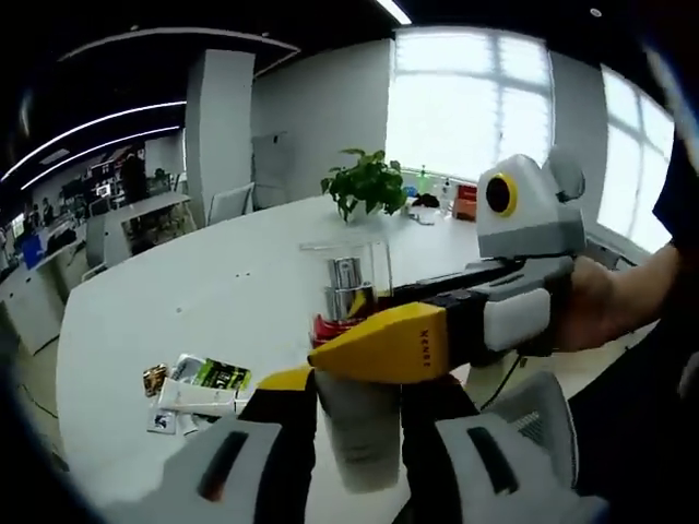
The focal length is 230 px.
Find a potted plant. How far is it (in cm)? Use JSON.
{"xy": [372, 182], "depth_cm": 91.5}
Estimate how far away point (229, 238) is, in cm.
85.1
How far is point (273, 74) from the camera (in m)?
2.625
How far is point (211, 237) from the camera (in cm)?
85.7
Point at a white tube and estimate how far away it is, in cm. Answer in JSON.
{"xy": [180, 397], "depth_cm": 23.5}
